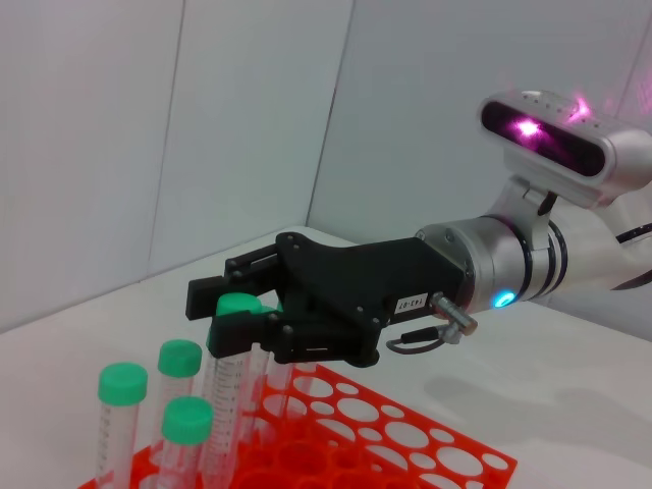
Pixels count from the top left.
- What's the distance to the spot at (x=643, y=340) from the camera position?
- 33.8 in
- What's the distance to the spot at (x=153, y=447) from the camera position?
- 12.7 in
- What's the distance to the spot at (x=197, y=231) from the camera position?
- 28.9 in
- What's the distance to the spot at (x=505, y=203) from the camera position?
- 16.2 in
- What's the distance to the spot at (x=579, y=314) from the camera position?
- 36.1 in
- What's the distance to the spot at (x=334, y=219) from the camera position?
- 40.0 in
